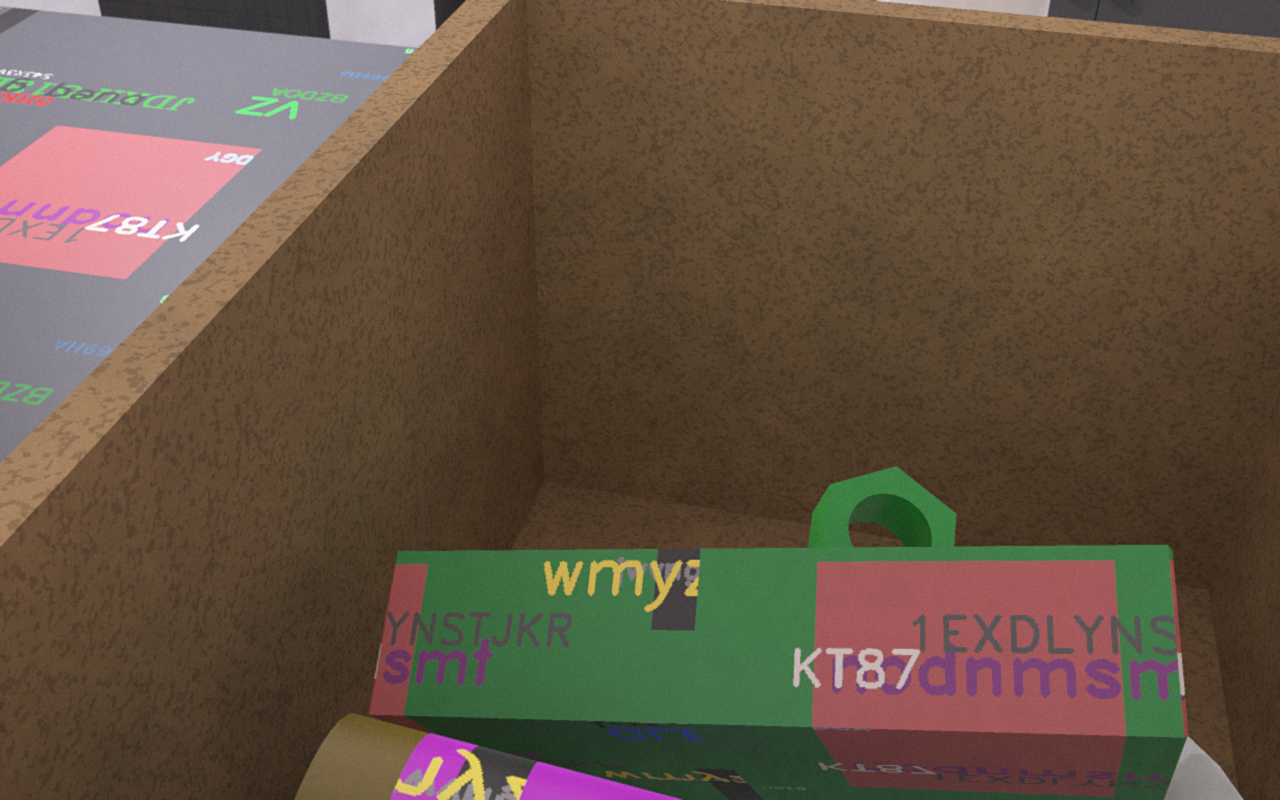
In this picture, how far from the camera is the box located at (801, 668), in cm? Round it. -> 27 cm
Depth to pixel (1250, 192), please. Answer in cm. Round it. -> 44 cm
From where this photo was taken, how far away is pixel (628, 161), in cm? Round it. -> 49 cm
